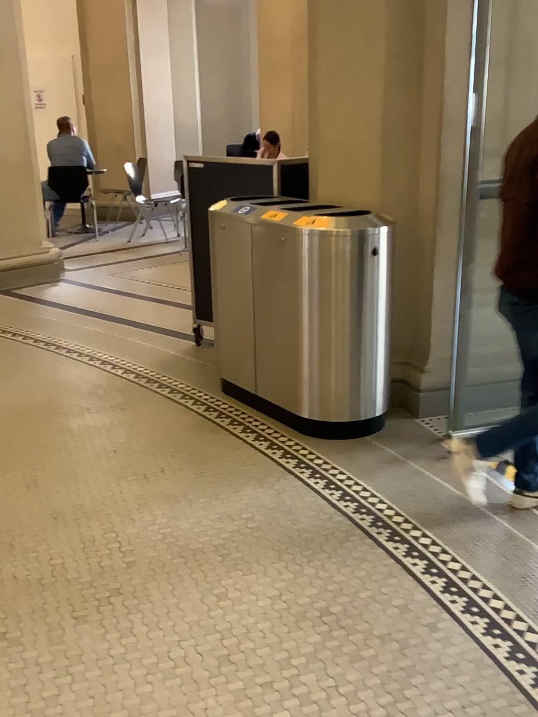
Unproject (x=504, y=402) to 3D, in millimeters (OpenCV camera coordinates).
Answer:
(1211, 228, 4302)

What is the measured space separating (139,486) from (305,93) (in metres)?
2.30

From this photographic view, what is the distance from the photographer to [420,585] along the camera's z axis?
2717 millimetres

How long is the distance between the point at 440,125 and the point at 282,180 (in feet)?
3.76

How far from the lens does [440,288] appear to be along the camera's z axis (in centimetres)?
410

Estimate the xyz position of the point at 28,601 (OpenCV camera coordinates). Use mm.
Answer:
(-769, 775, 2702)

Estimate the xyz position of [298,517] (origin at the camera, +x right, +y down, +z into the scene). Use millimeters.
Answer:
(110, 609, 3204)

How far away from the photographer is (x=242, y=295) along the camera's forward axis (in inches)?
164

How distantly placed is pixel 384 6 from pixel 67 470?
98.9 inches

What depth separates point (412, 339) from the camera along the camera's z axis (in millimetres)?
4294

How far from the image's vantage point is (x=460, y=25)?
12.5 ft

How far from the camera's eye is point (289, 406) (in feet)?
13.3

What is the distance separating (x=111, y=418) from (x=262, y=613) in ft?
6.26

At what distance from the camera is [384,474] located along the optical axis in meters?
3.56

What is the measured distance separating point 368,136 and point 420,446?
1515mm

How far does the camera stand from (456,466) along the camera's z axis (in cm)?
359

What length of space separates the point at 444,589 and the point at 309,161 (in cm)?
269

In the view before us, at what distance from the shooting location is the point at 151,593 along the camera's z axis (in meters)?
2.72
